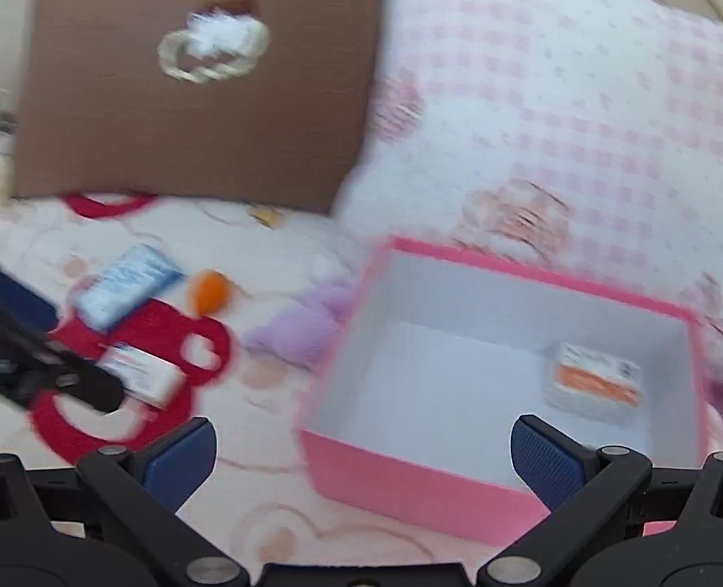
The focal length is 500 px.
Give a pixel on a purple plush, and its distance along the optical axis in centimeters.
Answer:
(301, 324), 47.9 centimeters

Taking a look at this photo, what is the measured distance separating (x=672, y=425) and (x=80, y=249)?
27.91 inches

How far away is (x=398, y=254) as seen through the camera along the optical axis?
1.494ft

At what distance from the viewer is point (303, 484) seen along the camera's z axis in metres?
0.401

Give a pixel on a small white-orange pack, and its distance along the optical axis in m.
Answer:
(595, 377), 0.424 m

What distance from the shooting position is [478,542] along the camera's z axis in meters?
0.357

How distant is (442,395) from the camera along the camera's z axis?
1.501ft

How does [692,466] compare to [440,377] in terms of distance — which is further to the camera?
[440,377]

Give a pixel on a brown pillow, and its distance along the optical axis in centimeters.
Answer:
[203,66], 54.9 centimeters

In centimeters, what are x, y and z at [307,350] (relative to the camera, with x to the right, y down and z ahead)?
(-5.0, 5.3, 46.9)

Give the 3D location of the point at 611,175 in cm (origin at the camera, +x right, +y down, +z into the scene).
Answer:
(23.7, -11.4, 43.7)

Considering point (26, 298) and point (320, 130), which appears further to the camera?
point (320, 130)

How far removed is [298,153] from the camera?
0.581m

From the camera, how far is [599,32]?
41.2cm

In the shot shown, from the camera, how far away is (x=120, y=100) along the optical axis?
0.598 metres

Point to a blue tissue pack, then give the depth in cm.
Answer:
[131, 285], 54.1 cm

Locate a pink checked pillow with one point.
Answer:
(605, 122)

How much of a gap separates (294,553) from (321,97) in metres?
0.456

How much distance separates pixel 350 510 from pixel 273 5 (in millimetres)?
517

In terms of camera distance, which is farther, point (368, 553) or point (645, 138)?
point (645, 138)

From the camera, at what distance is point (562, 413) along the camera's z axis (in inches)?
17.14

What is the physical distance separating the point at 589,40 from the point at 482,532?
44.9cm

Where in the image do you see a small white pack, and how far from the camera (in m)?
(144, 372), 0.459 m
